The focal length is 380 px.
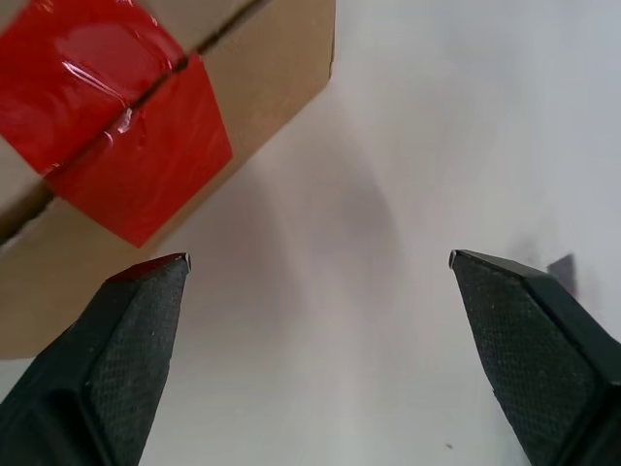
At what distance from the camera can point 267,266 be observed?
0.432 feet

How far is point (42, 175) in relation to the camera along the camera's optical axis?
0.07 m

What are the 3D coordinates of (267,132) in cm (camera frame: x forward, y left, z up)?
(14.3, 1.4, 3.7)

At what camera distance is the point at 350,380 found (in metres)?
0.12

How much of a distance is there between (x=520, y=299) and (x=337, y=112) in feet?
0.33

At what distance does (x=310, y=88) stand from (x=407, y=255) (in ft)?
0.24

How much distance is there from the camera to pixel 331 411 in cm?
11.8

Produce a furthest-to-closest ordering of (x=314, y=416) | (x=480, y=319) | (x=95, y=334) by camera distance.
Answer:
(x=314, y=416), (x=480, y=319), (x=95, y=334)

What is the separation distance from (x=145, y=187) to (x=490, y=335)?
90 mm

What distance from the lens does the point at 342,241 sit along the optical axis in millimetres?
135

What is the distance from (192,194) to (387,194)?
0.225 feet

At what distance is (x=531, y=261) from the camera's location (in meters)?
0.13

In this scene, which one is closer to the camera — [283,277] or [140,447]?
[140,447]

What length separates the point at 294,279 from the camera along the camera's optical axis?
0.429ft

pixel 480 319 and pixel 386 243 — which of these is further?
pixel 386 243

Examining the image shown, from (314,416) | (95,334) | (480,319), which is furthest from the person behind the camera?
(314,416)

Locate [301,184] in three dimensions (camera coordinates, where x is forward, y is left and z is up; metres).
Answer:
(0.141, 0.002, 0.017)

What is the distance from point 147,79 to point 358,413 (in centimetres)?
10.7

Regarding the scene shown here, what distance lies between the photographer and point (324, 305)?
0.421 ft

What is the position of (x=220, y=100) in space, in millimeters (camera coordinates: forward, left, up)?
(103, 23, 35)

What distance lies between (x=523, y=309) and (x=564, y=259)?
0.07 m

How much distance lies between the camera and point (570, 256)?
12.9cm

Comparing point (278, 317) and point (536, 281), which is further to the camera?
point (278, 317)
